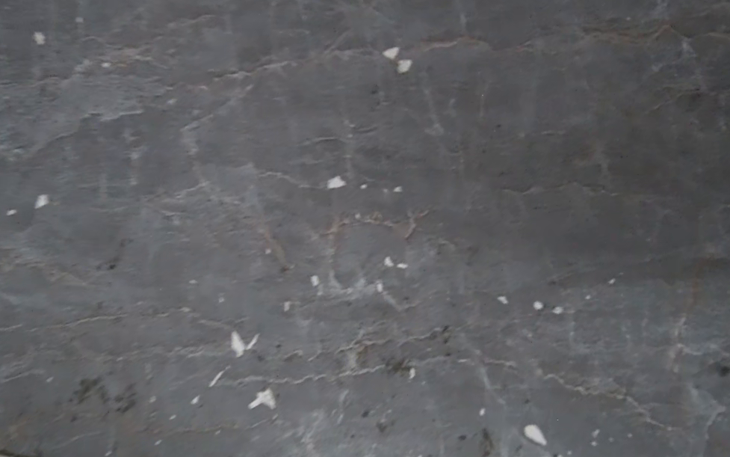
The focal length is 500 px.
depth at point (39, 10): 24.6 centimetres
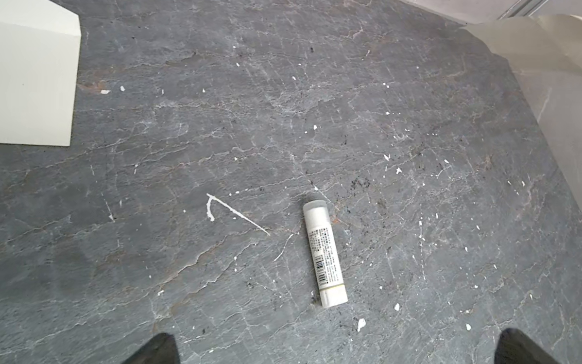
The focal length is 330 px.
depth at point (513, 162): 57.3 centimetres
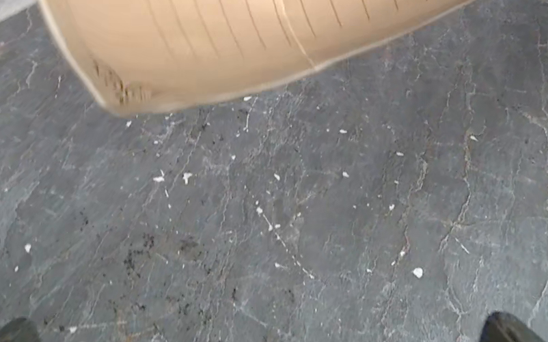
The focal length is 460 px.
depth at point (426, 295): 35.7 centimetres
